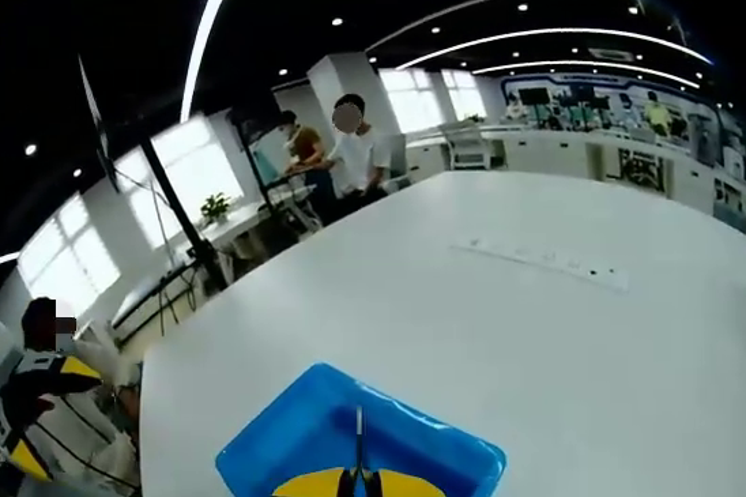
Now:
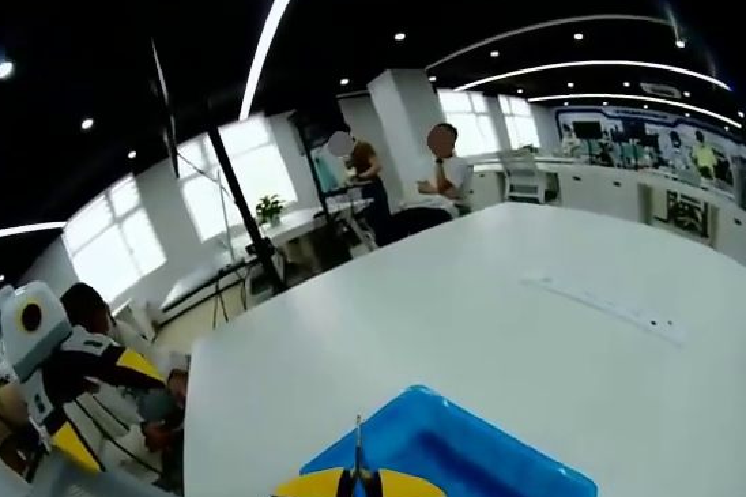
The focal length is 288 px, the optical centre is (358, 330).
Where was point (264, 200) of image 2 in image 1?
[210, 200]
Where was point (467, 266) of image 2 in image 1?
[398, 239]
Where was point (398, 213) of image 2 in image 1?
[344, 195]
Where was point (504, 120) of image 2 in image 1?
[448, 94]
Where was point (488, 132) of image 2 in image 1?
[431, 107]
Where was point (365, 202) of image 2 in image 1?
[307, 189]
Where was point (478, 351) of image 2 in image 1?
[403, 322]
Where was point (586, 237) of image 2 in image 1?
[524, 197]
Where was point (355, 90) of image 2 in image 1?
[295, 79]
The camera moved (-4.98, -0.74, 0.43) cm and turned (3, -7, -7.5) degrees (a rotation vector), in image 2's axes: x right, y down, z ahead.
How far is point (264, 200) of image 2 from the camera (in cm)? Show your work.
Match in image 1: (210, 200)
Lens distortion: too large to triangulate
Depth ~ 280.6 cm
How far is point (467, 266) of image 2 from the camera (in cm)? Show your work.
Match in image 1: (398, 239)
Lens distortion: too large to triangulate
Depth ~ 52.4 cm
